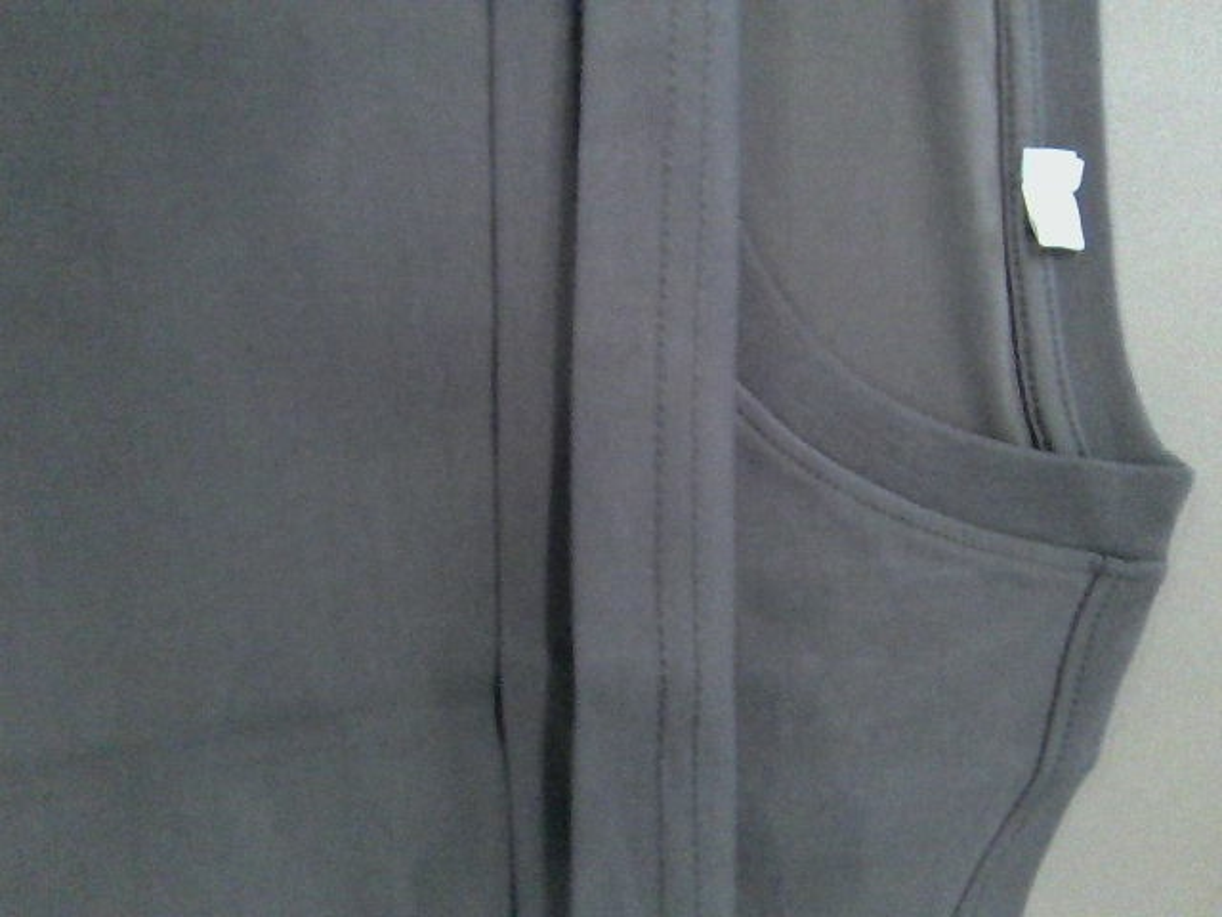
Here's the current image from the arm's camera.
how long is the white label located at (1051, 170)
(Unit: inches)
Roughly 0.7 in.

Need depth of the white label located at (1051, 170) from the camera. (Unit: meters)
Somewhere near 0.169 m.

